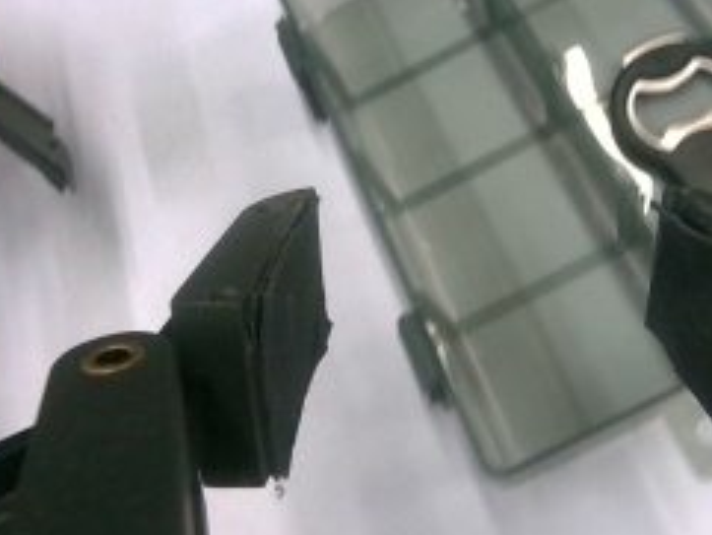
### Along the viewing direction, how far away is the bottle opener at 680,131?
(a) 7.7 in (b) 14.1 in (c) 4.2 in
(a)

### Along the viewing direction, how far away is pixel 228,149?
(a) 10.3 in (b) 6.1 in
(a)

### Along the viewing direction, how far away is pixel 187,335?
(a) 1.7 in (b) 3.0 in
(b)

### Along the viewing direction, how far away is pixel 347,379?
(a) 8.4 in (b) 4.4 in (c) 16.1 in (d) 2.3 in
(a)

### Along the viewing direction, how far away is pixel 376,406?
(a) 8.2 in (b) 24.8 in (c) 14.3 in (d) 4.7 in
(a)

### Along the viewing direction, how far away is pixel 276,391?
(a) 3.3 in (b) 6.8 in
(a)

